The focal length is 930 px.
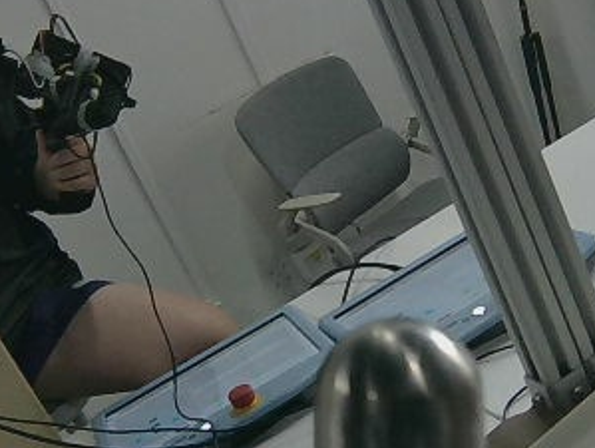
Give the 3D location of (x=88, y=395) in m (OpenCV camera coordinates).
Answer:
(-0.323, 0.265, 1.444)

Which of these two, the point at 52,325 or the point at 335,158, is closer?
the point at 52,325

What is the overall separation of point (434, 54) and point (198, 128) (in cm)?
200.5

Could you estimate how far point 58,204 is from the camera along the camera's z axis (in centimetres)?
141.2

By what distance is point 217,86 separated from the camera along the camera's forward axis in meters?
2.54

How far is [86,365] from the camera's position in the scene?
141.1cm

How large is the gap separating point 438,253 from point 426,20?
654mm

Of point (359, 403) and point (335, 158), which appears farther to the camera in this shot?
point (335, 158)

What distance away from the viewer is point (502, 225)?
59.4cm

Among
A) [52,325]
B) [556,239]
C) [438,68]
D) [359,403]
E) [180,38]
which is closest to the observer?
[359,403]

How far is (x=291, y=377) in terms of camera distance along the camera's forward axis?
1.01 meters

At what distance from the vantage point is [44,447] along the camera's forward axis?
1059 mm

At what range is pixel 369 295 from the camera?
116.0cm

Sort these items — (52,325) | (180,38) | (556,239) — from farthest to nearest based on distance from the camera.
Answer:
1. (180,38)
2. (52,325)
3. (556,239)

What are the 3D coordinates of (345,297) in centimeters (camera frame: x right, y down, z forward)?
(6.4, 9.8, 122.8)

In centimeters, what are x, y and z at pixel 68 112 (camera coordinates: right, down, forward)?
(-29.3, -14.3, 120.0)

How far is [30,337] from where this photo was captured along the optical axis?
1.43 meters

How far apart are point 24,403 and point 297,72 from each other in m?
1.58

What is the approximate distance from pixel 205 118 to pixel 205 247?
355mm

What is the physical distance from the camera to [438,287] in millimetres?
1090

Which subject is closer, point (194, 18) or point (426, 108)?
point (426, 108)

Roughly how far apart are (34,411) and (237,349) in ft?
0.82

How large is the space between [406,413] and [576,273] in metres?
0.55
